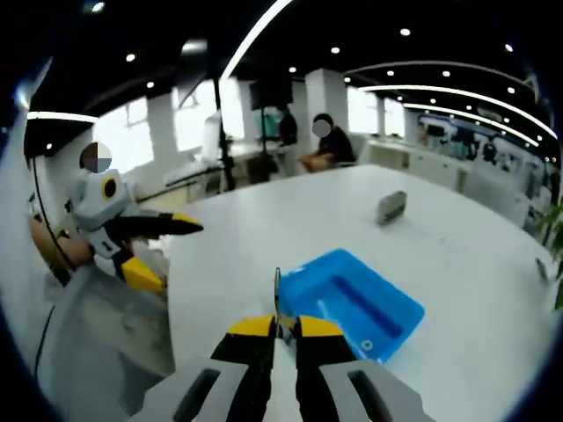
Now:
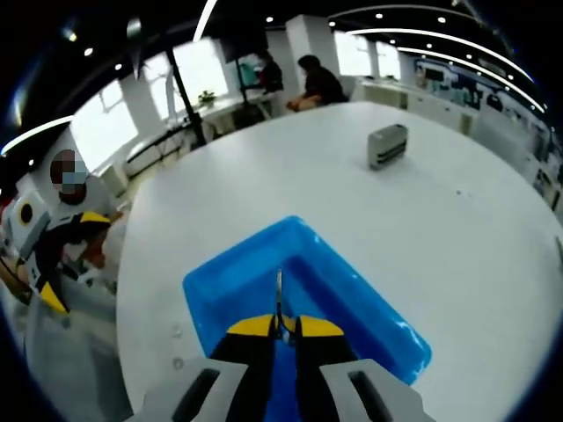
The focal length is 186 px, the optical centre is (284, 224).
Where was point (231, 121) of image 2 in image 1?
[246, 168]
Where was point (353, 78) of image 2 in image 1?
[361, 137]
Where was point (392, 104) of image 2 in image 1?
[395, 164]
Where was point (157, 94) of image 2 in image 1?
[178, 124]
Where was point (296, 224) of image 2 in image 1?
[341, 254]
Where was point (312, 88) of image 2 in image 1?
[325, 146]
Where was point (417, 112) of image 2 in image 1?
[417, 172]
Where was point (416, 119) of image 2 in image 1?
[416, 181]
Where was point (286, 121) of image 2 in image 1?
[306, 179]
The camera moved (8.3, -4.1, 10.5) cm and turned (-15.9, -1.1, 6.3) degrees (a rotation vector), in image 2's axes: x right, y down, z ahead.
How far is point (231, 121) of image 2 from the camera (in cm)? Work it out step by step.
In image 1: (246, 168)
Lens distortion: too large to triangulate
Depth by eye: about 221.4 cm
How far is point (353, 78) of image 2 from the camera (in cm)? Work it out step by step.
In image 1: (361, 137)
Lens distortion: too large to triangulate
Depth by eye: about 150.3 cm
